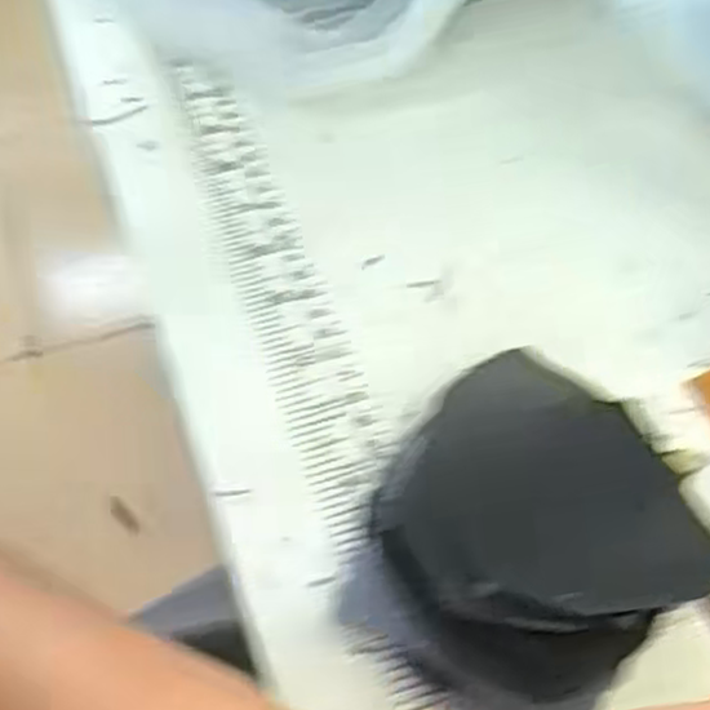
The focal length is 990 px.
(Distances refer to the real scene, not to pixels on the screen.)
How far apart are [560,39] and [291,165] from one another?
137mm

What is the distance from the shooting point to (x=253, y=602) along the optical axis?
27.7 cm

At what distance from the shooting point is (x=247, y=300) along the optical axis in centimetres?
35.5

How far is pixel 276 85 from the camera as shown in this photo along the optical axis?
0.42m

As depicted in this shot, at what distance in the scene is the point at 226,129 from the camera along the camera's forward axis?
41.8cm

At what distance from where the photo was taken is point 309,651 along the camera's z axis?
0.26m

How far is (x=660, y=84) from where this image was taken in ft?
1.24

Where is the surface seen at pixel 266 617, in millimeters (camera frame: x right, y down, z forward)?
(-23, 71, 273)

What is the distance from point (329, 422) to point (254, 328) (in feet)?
0.17

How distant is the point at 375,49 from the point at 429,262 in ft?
0.36

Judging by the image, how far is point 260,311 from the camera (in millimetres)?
350

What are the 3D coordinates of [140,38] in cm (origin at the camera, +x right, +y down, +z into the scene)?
(-8.9, -13.6, 46.0)

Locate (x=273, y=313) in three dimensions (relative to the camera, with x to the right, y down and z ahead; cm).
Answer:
(-2.6, -1.4, 34.9)

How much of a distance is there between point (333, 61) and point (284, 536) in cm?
21.5

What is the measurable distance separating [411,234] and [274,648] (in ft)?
0.53

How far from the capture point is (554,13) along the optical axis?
0.45m

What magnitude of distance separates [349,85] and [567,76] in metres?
0.09

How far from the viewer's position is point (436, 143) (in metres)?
0.40
